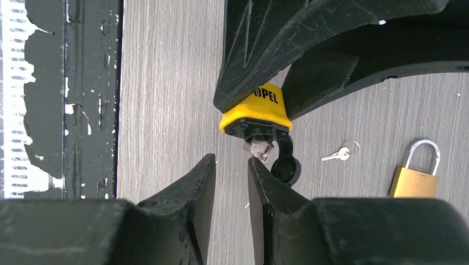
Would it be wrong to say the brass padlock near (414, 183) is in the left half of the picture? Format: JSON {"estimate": "yes"}
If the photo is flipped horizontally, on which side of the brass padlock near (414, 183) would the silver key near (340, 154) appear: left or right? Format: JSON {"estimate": "right"}
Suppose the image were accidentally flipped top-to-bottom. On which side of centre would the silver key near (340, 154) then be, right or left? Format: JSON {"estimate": "right"}
